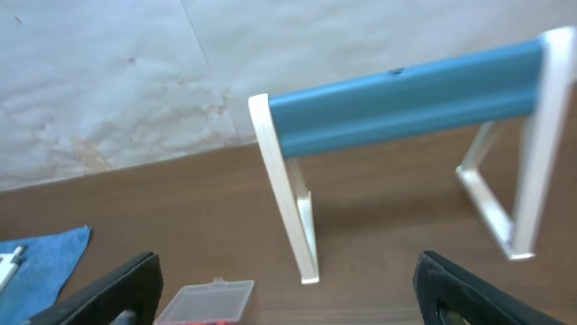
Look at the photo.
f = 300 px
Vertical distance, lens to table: 43.6 cm
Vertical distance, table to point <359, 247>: 0.0 cm
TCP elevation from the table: 34.6 cm
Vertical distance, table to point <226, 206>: 0.0 cm
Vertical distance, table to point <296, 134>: 23.6 cm
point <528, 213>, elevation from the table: 8.4 cm
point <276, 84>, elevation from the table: 13.1 cm
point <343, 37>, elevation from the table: 19.3 cm
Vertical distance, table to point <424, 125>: 22.0 cm
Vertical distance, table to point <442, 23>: 17.5 cm
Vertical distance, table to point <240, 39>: 23.5 cm
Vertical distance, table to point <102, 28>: 31.4 cm
